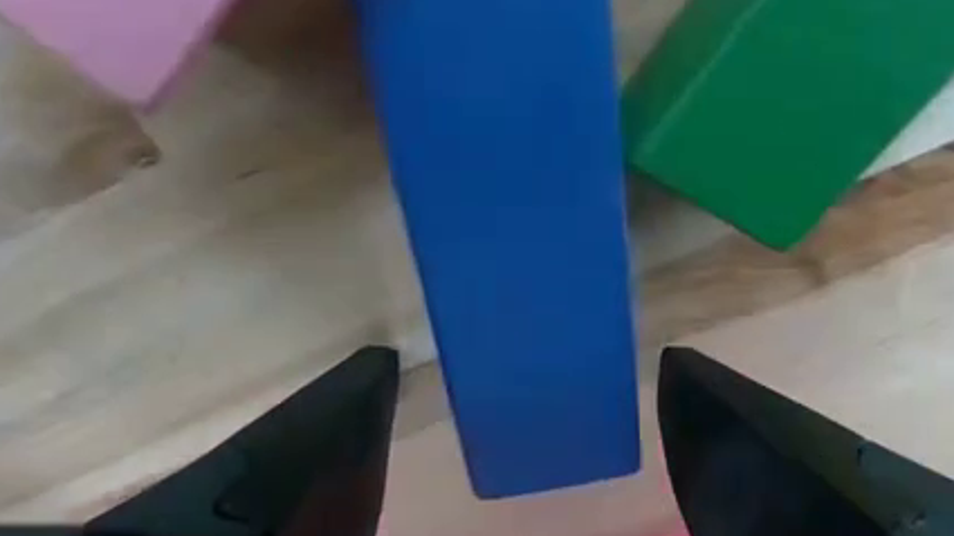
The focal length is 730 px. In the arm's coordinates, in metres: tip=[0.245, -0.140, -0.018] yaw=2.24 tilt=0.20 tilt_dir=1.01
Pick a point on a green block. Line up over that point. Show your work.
Green block: pixel (867, 14)
Going straight down, the gripper lands at: (532, 384)
Gap right in the image ≈ 0.027 m
Gap up in the image ≈ 0.057 m
Image right, in the arm's axes = (cos(yaw), sin(yaw)) = (cos(2.24), sin(2.24)) = (-0.620, 0.784)
Image up, in the arm's axes = (-sin(yaw), cos(yaw)) = (-0.784, -0.620)
Move = gap right × image right + gap up × image up = 0.027 × (-0.620, 0.784) + 0.057 × (-0.784, -0.620) = (-0.061, -0.014) m
Target = tip + move = (0.245, -0.140) + (-0.061, -0.014) = (0.184, -0.154) m
Distance to move = √((-0.061)² + (-0.014)²) = 0.063 m
Lined up before the move (within 0.02 m)? 0.063 ≥ 0.02, so no
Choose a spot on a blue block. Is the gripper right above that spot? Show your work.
Blue block: pixel (508, 185)
Going straight down, the gripper lands at: (532, 384)
Gap right in the image ≈ -0.007 m
Gap up in the image ≈ 0.041 m
Image right, in the arm's axes = (cos(yaw), sin(yaw)) = (cos(2.24), sin(2.24)) = (-0.620, 0.784)
Image up, in the arm's axes = (-sin(yaw), cos(yaw)) = (-0.784, -0.620)
Move = gap right × image right + gap up × image up = -0.007 × (-0.620, 0.784) + 0.041 × (-0.784, -0.620) = (-0.028, -0.031) m
Target = tip + move = (0.245, -0.140) + (-0.028, -0.031) = (0.217, -0.171) m
Distance to move = √((-0.028)² + (-0.031)²) = 0.042 m
Lined up (within 0.02 m)? 0.042 ≥ 0.02, so no
